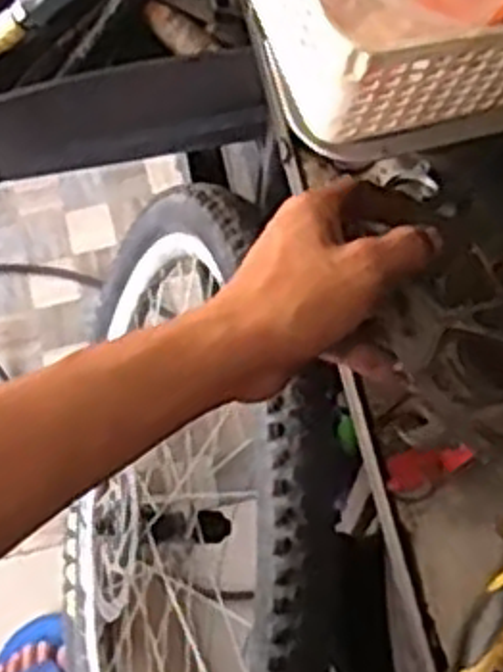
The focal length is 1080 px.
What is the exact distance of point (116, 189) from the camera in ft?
5.193

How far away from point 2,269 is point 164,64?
792 millimetres

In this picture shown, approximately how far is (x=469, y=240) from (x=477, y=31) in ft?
0.586

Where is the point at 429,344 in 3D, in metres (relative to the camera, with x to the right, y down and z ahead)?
(0.089, 0.004, 0.538)

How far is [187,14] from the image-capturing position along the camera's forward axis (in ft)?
3.138

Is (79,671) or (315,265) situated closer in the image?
(315,265)

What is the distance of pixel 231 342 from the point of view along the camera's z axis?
47.1 centimetres

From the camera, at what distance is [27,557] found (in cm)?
148.1

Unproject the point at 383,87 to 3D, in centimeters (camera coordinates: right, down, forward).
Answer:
(5.5, -10.4, 44.4)

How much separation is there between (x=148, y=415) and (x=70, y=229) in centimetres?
114.0

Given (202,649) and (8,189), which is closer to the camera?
(202,649)

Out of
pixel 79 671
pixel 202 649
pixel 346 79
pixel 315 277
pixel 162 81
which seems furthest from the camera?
pixel 79 671

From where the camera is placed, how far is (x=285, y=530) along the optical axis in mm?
799

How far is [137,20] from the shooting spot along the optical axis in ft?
3.111

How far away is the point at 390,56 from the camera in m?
0.417

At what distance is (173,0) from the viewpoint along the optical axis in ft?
3.159

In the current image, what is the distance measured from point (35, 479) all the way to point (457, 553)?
0.831 ft

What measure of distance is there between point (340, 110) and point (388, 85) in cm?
2.4

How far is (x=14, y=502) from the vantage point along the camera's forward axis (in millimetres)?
449

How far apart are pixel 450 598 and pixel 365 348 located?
0.482ft

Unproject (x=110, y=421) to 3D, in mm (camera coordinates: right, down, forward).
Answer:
(-60, 36, 461)

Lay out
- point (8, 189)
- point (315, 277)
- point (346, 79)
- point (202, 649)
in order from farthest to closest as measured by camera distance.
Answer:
point (8, 189) → point (202, 649) → point (315, 277) → point (346, 79)

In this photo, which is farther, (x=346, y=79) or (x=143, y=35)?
(x=143, y=35)
